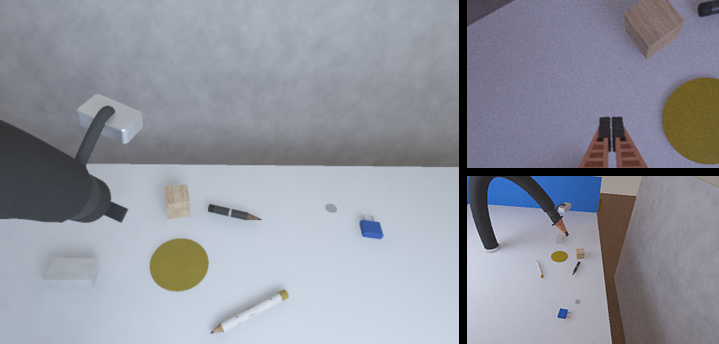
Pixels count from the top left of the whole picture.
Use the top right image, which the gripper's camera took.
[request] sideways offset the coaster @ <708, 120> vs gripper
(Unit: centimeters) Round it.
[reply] 12 cm to the right, roughly.
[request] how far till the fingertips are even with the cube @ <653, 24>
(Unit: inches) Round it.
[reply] 4 in from the fingertips.
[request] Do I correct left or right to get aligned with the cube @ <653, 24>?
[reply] Right, judging by the image.
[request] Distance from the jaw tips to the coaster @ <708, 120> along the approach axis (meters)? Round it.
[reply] Close to 0.06 m.
